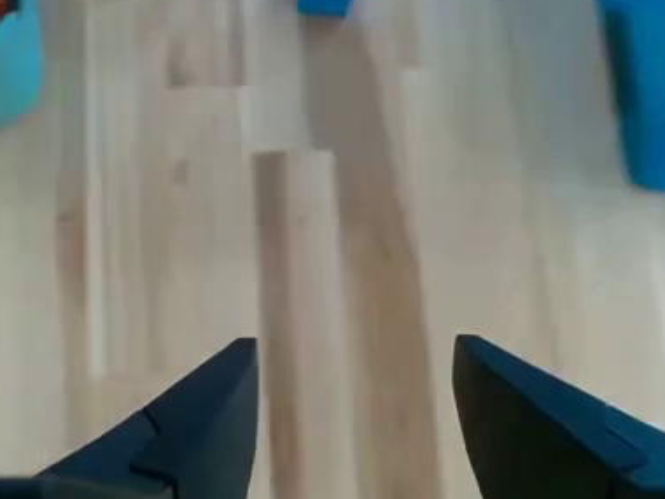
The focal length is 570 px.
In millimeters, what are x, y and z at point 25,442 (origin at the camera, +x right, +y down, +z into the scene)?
(-151, 95, 269)

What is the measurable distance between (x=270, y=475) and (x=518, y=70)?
0.27 meters

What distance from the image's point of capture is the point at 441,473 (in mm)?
292

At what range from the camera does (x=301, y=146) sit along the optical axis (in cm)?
31.6

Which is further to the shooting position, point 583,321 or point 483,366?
point 583,321

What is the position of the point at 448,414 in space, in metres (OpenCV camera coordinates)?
(0.061, 0.086, 0.298)

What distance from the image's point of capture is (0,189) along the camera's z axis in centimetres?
29.1

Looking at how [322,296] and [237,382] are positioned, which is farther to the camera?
[322,296]

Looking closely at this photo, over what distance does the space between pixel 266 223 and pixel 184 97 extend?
0.09 metres

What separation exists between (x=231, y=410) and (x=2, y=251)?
0.26 meters

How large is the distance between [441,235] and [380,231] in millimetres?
34

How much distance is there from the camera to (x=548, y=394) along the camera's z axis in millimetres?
80

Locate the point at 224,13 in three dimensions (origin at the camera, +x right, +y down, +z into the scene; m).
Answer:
(-0.062, -0.135, 0.325)

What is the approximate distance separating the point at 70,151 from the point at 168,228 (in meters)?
0.07

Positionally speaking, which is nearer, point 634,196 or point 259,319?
point 259,319

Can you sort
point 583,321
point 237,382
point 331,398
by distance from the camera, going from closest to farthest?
point 237,382, point 331,398, point 583,321

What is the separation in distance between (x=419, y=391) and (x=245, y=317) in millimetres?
99

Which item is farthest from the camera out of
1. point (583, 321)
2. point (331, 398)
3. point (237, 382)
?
point (583, 321)

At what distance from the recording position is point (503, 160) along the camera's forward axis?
0.33 metres

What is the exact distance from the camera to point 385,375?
0.977ft

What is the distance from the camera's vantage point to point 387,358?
0.30 metres

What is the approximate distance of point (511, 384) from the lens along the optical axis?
0.08 metres

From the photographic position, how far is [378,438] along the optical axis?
29.1 centimetres
